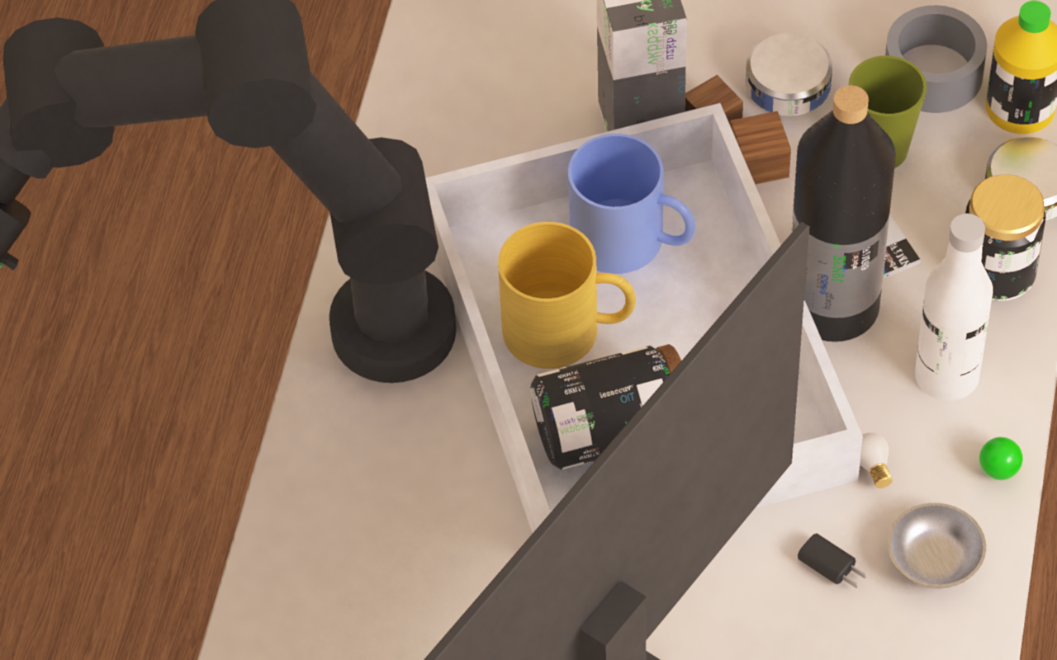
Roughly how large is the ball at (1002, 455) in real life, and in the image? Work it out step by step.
True span: about 3.9 cm
Opposite edges: (985, 473), (1016, 443)
Span in the image = sqrt((1016 - 985)^2 + (473 - 443)^2) = 43 px
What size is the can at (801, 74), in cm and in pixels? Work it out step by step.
True span: about 8.4 cm
Opposite edges: (746, 74), (831, 74)
Span in the image = 831 - 746 = 85 px
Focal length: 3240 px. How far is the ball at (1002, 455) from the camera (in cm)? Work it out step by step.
Distance from the camera = focal length * true span / span in the image = 3240 * 3.9 / 43 = 293.9 cm
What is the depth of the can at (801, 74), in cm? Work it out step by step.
Distance from the camera = focal length * true span / span in the image = 3240 * 8.4 / 85 = 320.2 cm
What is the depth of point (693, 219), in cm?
304.9
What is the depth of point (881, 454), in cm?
295.0
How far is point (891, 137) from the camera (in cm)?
311.2
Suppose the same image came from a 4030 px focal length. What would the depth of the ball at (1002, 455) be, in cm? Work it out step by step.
Distance from the camera = focal length * true span / span in the image = 4030 * 3.9 / 43 = 365.5 cm
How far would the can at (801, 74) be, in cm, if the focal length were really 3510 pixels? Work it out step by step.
Distance from the camera = focal length * true span / span in the image = 3510 * 8.4 / 85 = 346.9 cm
